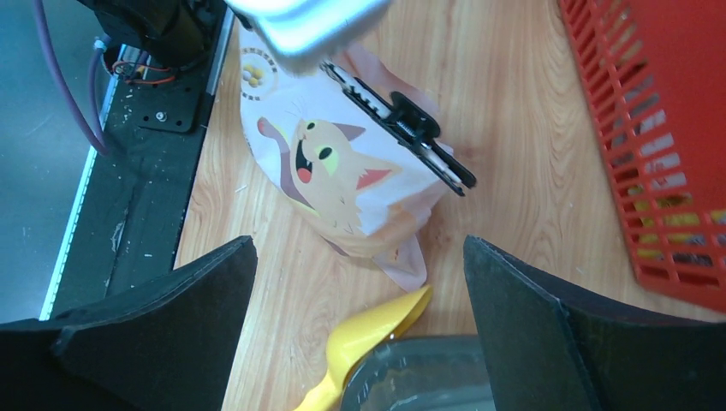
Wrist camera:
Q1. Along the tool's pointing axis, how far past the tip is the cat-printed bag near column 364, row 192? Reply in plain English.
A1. Moving straight along its axis, the tool tip reaches the level of the cat-printed bag near column 364, row 192 after 0.090 meters.

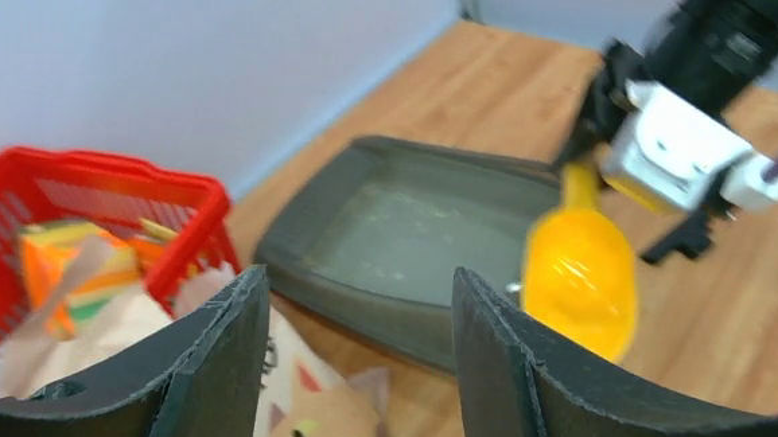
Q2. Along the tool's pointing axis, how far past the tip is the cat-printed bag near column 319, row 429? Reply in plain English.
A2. Moving straight along its axis, the tool tip reaches the level of the cat-printed bag near column 319, row 429 after 0.070 meters.

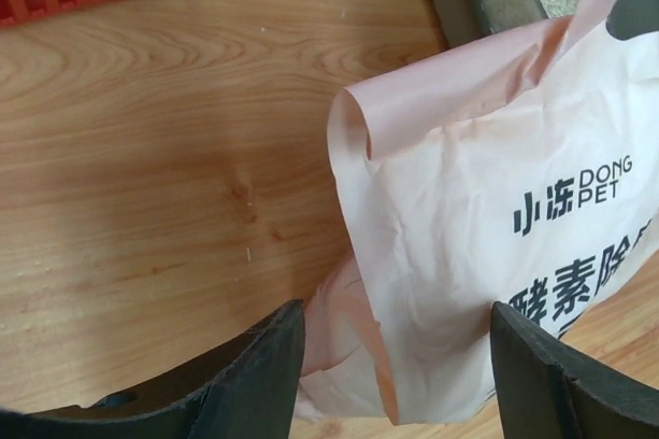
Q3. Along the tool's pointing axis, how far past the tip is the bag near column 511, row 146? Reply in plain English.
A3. Moving straight along its axis, the tool tip reaches the level of the bag near column 511, row 146 after 0.032 meters.

